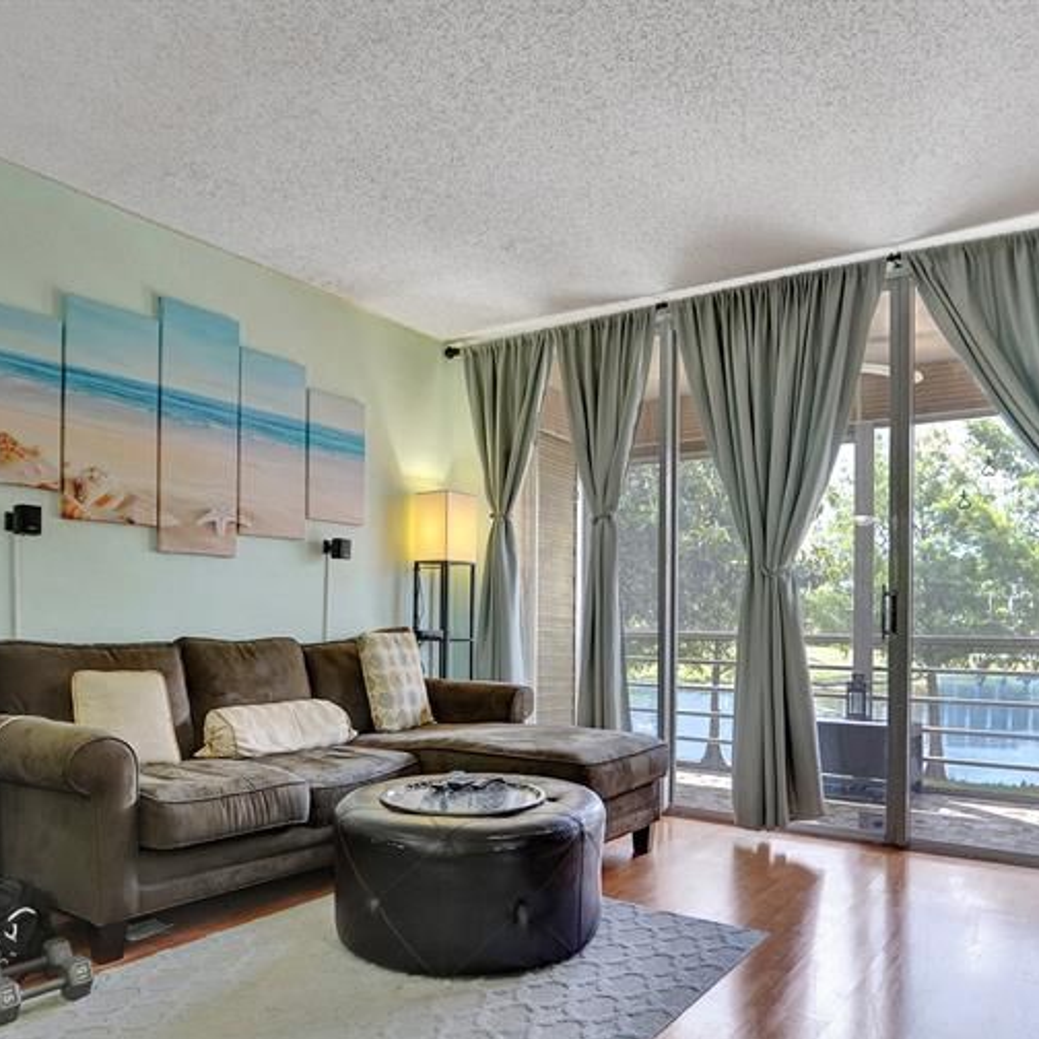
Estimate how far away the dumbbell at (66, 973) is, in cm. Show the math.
Edge pixels: (57, 937), (82, 998)
Real size ≈ 17.5 cm
Size in the image = √((82 − 57)² + (998 − 937)²) = 66 px
Focal length ≈ 830 px
Distance from the camera = focal length × real size ÷ size in the image = 830 × 17.5 ÷ 66 = 220.1 cm
